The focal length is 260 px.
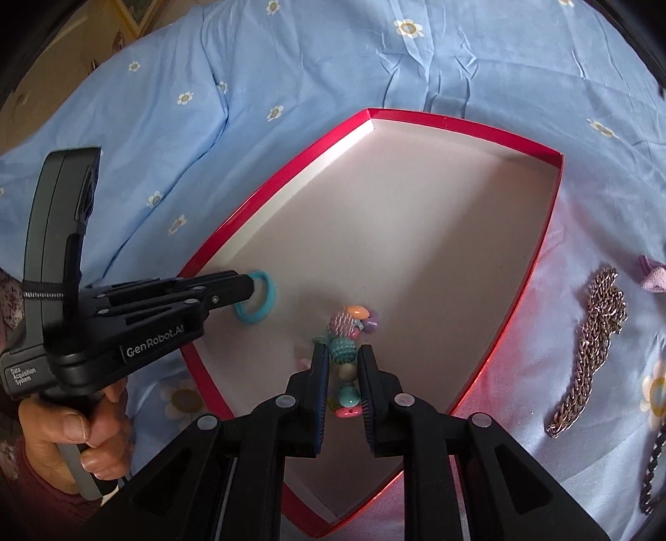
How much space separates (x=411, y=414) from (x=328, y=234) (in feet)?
0.478

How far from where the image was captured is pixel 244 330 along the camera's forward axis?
169 mm

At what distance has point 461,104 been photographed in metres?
0.235

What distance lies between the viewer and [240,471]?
46 millimetres

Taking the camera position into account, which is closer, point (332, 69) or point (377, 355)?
point (377, 355)

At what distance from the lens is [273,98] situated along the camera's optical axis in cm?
45.7

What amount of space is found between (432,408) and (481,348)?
5.6 centimetres

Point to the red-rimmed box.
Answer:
(550, 199)

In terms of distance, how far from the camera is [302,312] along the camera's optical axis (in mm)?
161

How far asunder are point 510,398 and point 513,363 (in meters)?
0.018

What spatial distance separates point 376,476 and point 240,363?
0.110m

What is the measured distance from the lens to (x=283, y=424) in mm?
71

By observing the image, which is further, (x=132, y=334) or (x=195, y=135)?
(x=195, y=135)

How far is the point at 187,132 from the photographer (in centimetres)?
50.7

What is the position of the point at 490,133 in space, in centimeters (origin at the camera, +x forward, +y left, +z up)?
(16.5, -13.2, 13.1)

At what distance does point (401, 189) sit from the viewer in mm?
192

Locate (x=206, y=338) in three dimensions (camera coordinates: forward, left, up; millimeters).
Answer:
(178, 103, -42)

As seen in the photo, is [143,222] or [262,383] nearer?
[262,383]

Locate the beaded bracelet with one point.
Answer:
[348, 346]
